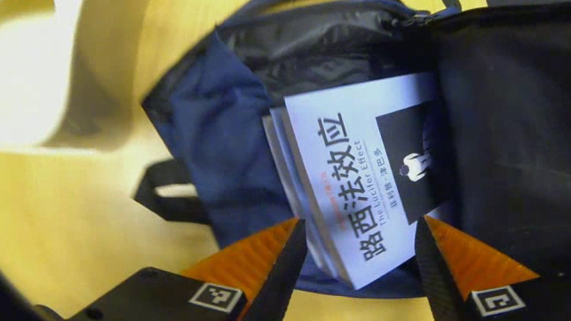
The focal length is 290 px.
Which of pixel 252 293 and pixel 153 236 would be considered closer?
pixel 252 293

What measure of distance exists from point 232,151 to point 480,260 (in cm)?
18.4

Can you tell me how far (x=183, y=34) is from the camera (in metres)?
0.234

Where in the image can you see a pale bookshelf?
(55,8)

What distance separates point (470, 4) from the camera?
1.172 feet

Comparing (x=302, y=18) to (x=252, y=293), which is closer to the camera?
(x=252, y=293)

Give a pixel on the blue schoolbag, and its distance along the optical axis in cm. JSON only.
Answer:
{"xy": [215, 131], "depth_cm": 21.5}

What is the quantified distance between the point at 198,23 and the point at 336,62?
144 millimetres

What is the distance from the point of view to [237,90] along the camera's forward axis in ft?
0.709

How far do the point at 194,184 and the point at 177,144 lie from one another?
0.125ft

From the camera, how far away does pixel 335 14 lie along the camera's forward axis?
0.200 m

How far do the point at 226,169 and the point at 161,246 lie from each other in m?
0.103

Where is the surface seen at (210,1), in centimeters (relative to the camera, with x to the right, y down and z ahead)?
(-8.8, -17.3, 23.8)

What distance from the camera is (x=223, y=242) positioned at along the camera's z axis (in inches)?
8.93

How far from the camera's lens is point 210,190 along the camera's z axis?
0.718 ft

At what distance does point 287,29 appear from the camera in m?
0.203

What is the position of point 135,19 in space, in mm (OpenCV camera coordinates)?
(-158, -138, 214)

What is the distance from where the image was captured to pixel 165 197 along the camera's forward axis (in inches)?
8.77
